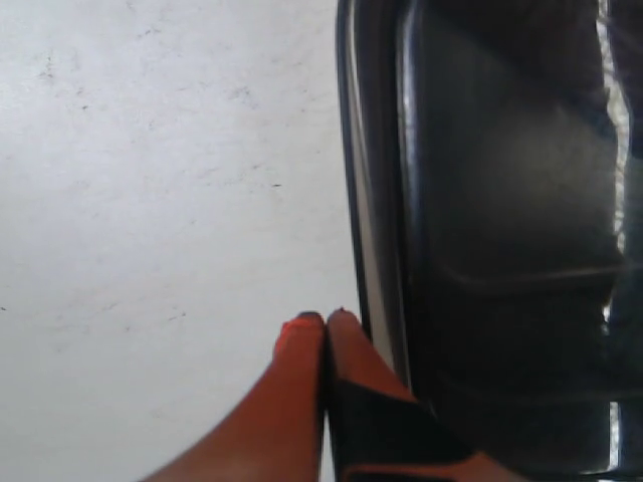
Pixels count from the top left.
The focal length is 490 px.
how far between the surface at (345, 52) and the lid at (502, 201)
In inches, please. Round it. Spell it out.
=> three inches
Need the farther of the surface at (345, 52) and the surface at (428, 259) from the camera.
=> the surface at (428, 259)
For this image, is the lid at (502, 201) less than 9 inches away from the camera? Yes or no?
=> yes
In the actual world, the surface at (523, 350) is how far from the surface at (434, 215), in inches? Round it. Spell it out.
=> three inches
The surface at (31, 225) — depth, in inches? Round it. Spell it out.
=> eight inches
